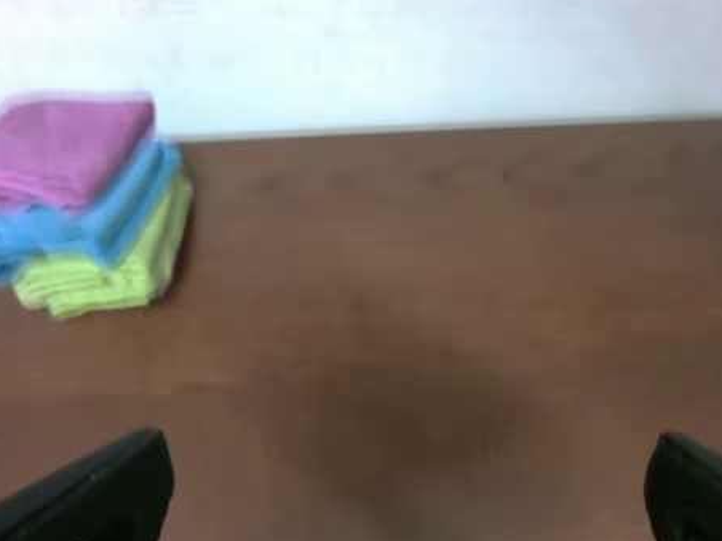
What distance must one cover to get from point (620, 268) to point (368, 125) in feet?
1.245

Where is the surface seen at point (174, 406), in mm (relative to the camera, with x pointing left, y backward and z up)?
(150, -434, -110)

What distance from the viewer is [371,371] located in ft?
1.487

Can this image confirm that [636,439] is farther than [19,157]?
No

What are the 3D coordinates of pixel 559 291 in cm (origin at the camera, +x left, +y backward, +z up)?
(-20.3, -51.1, -2.1)

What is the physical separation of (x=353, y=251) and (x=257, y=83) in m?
0.273

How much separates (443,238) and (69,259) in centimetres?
34.6

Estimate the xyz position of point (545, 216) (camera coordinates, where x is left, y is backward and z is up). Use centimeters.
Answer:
(-21.3, -58.1, 6.3)

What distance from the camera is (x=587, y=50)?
0.659 meters

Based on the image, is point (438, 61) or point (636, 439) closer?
point (636, 439)

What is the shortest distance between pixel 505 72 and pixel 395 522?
564 mm

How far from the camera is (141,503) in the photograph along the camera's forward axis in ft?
0.292

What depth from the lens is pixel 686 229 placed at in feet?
1.872

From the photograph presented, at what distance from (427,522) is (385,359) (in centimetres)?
13.9

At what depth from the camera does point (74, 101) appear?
0.521m

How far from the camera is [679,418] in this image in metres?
0.422

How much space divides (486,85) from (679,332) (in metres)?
0.399

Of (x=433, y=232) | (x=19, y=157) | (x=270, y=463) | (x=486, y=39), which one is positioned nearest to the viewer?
(x=270, y=463)

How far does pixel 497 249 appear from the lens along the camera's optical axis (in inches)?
21.55

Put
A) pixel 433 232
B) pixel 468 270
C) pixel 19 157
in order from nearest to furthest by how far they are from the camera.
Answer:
pixel 19 157 → pixel 468 270 → pixel 433 232

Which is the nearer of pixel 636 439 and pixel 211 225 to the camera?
pixel 636 439

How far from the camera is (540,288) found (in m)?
0.514

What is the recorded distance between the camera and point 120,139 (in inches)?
18.78
